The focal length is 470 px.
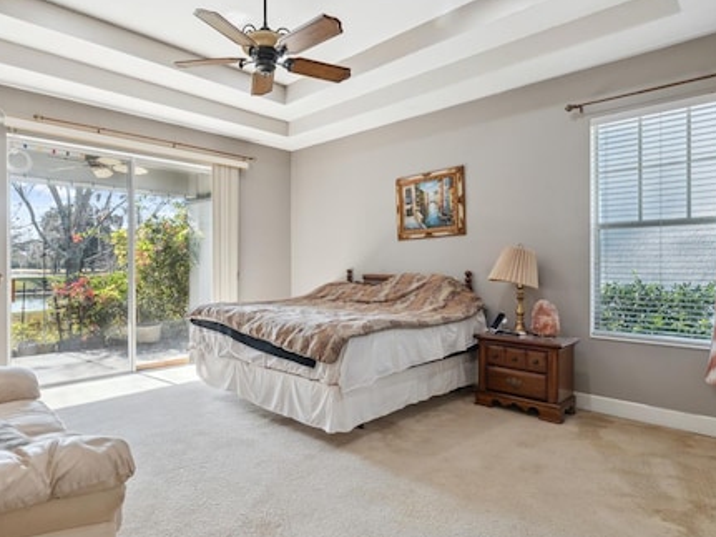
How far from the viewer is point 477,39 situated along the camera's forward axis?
3569 mm

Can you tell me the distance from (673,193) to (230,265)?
4145 mm

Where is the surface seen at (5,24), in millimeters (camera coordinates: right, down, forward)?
(-2426, -1685, 2924)

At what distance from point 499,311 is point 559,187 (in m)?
1.16

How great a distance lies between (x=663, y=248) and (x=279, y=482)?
305 centimetres

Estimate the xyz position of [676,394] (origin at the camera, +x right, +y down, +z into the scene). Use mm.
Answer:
(2116, 842, 3535)

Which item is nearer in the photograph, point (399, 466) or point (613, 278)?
point (399, 466)

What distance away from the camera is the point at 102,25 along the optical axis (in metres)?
3.31

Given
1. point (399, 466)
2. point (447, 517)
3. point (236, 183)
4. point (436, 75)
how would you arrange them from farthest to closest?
point (236, 183) → point (436, 75) → point (399, 466) → point (447, 517)

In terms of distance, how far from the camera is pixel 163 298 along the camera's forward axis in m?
5.04

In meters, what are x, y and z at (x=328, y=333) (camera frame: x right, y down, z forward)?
(-0.20, 0.40, 2.94)

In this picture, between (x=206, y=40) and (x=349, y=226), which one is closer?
(x=206, y=40)

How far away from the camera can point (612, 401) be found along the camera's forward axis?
3.78 m

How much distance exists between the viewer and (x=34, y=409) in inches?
74.0

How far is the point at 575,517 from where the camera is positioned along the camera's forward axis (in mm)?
2268

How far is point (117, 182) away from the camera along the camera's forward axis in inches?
180

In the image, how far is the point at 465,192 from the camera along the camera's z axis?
15.0ft

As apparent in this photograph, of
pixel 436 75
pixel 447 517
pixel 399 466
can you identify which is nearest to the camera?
pixel 447 517

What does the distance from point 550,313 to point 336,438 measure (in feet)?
6.34

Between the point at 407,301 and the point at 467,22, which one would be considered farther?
the point at 407,301

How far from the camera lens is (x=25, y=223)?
3.94 m

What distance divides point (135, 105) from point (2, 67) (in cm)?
114

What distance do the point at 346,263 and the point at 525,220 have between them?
212 centimetres
